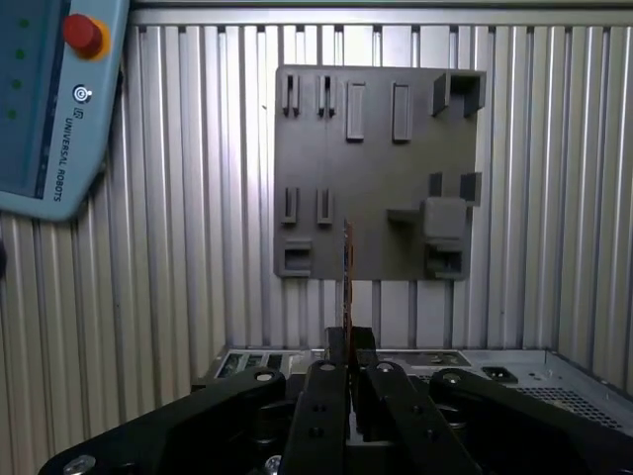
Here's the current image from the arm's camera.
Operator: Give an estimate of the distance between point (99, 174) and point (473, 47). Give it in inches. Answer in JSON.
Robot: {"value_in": 16.0}
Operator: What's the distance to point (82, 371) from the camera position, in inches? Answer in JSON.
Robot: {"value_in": 16.6}
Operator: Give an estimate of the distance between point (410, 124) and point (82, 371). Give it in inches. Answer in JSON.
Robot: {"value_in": 17.2}
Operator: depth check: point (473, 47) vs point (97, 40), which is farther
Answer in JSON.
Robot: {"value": "point (473, 47)"}
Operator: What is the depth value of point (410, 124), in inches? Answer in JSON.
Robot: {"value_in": 15.3}
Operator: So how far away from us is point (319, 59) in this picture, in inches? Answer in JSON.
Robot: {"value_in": 15.6}
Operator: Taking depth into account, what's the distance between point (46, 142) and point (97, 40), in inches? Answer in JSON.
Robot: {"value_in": 4.2}
